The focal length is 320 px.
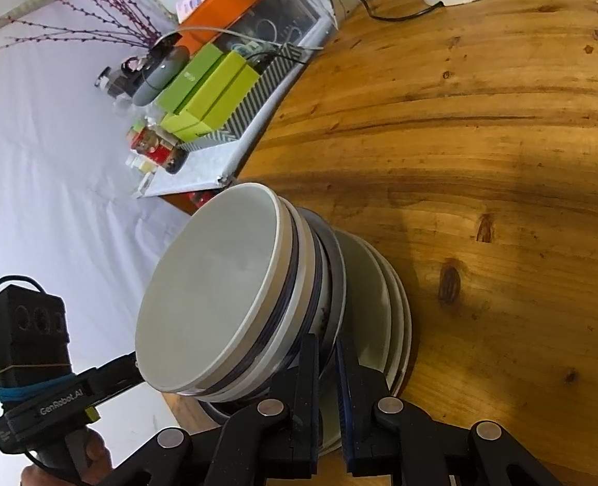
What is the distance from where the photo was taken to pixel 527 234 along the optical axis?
14.2 centimetres

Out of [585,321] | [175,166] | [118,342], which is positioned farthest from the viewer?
[118,342]

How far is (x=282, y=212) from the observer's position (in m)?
0.142

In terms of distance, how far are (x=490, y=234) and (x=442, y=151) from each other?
0.080 metres

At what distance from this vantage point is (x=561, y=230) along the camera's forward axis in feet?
0.418

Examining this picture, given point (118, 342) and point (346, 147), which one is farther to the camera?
point (118, 342)

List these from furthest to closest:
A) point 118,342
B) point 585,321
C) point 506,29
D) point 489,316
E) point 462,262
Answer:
1. point 118,342
2. point 506,29
3. point 462,262
4. point 489,316
5. point 585,321

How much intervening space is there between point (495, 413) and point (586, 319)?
6.4 cm

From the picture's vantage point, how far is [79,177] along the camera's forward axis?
36.08 inches

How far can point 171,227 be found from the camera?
1150mm

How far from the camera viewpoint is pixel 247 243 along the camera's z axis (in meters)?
0.184

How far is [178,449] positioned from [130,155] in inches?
45.31

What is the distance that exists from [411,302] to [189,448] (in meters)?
0.148

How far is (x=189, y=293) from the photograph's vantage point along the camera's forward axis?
0.192 m

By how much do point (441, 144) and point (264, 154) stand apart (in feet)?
0.832

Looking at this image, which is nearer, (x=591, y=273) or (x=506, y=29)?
(x=591, y=273)

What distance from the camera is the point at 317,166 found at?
0.310m

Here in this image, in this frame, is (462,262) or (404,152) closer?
(462,262)

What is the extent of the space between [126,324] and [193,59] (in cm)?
100.5

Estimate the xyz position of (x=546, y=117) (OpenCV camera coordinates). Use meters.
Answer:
(0.166, -0.089, 0.156)

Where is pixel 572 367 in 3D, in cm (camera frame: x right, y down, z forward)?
(12.4, 5.5, 9.7)

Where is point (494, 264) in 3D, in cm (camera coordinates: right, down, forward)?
(10.6, 1.0, 15.0)

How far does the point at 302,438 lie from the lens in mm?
66
